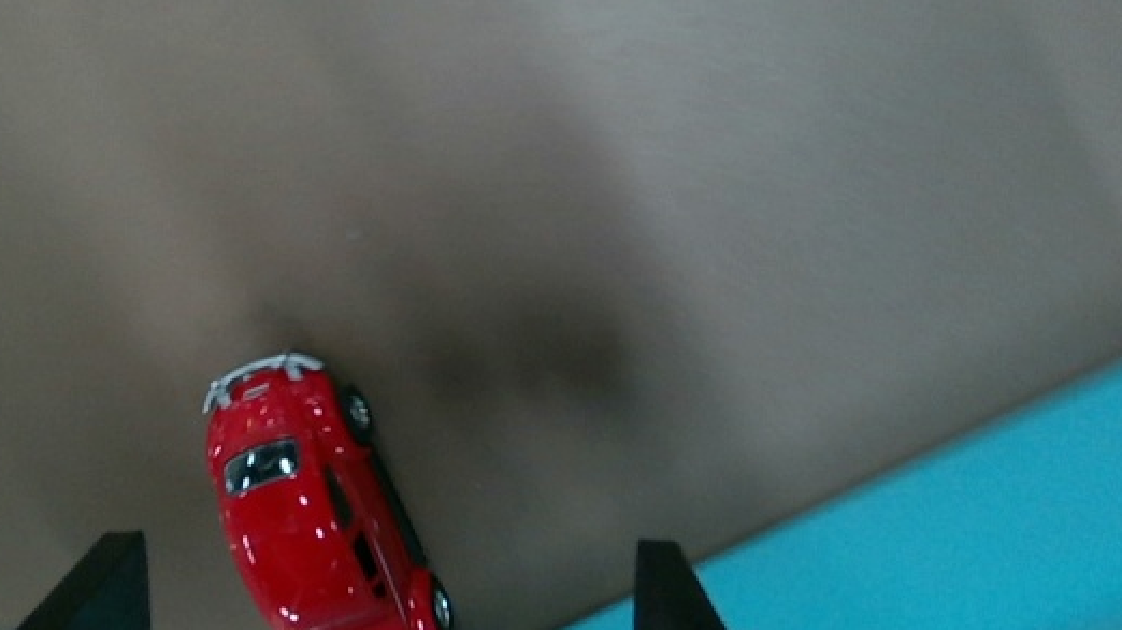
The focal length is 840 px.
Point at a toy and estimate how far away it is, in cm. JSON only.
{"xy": [327, 553], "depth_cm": 22.5}
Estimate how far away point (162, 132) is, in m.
0.247
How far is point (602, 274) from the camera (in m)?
0.240
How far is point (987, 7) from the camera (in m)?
0.214
